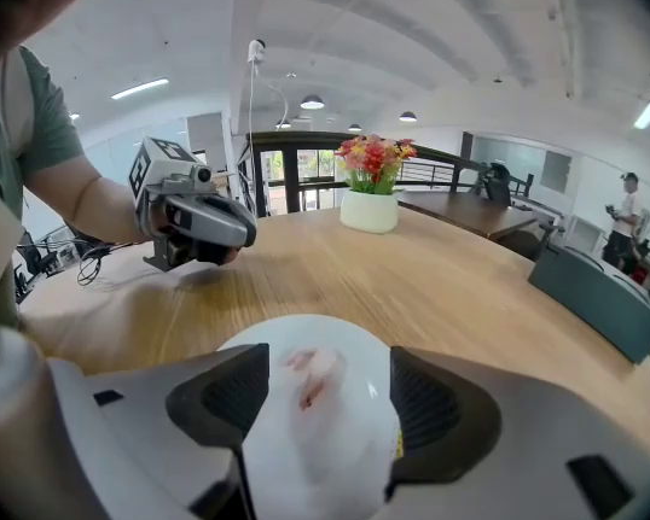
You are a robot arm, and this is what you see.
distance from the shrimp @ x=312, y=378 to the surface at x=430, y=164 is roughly 692.1 centimetres
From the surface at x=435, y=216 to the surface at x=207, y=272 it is 70.2 centimetres.
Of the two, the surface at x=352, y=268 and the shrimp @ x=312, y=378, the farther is the surface at x=352, y=268.
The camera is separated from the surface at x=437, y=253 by 28.9 centimetres.
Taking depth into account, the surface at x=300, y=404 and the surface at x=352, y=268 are 18.4 centimetres apart.
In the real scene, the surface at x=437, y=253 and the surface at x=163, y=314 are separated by 41.1 centimetres, point to point.
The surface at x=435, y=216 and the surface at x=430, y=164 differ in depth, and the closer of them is the surface at x=435, y=216.
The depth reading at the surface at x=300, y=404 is 9.8 centimetres.
